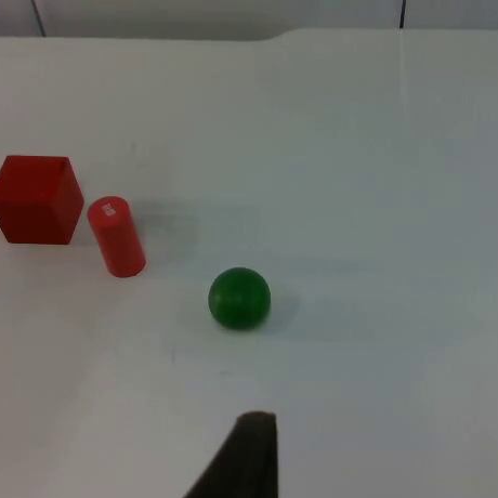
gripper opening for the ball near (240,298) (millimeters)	42
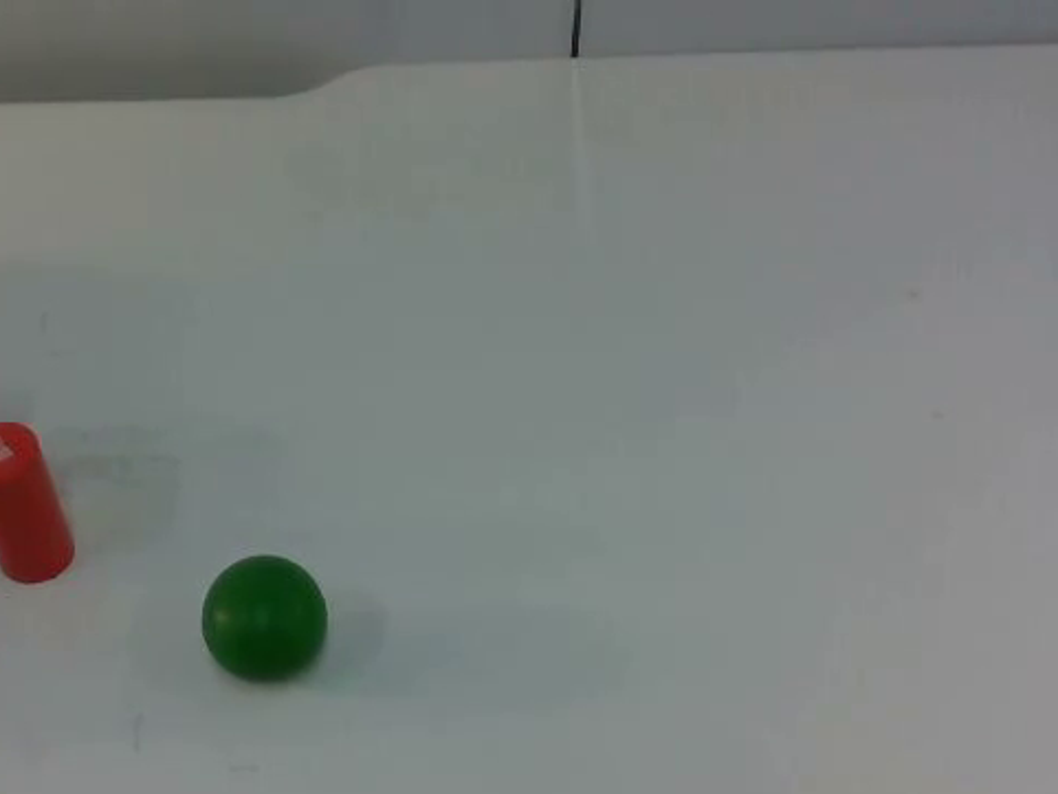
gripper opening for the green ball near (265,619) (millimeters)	43
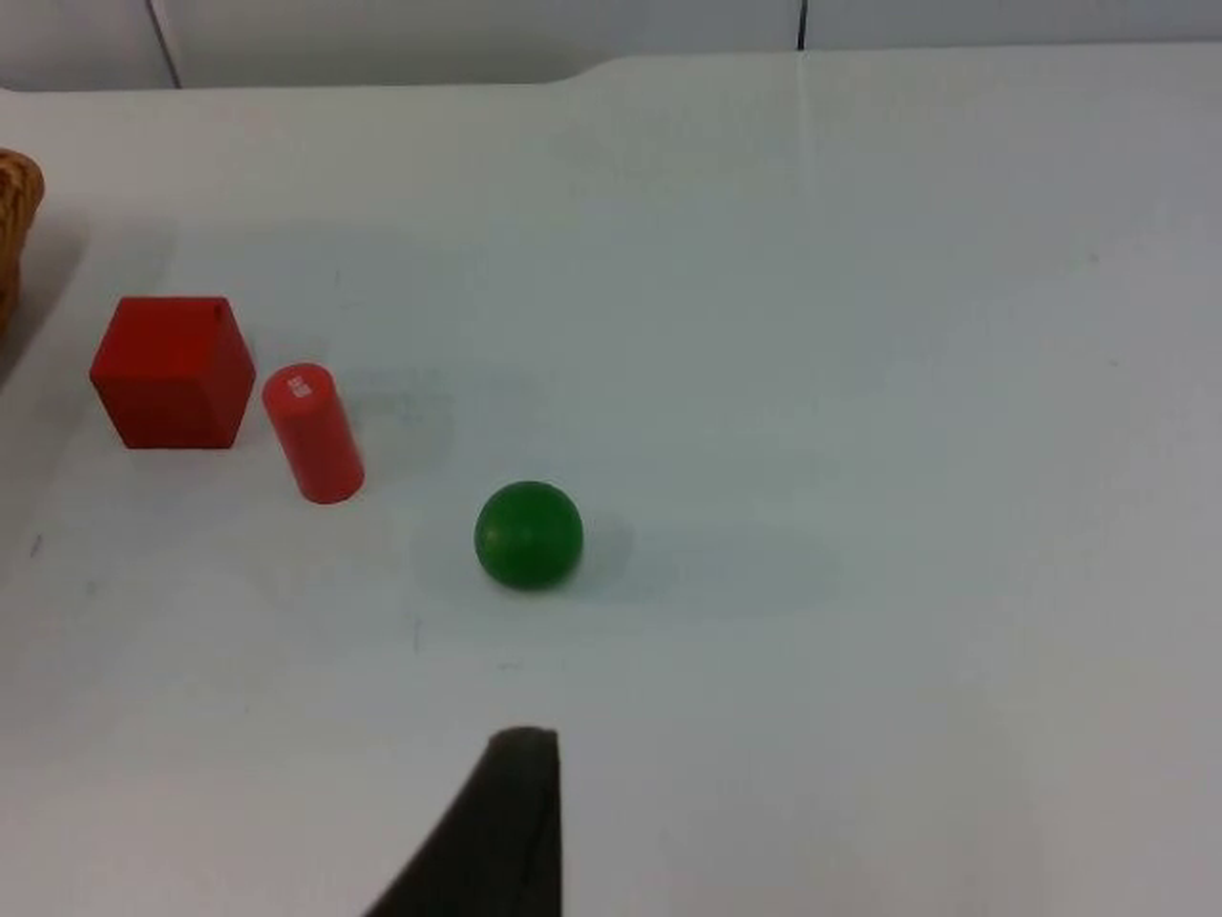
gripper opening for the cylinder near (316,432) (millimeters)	28
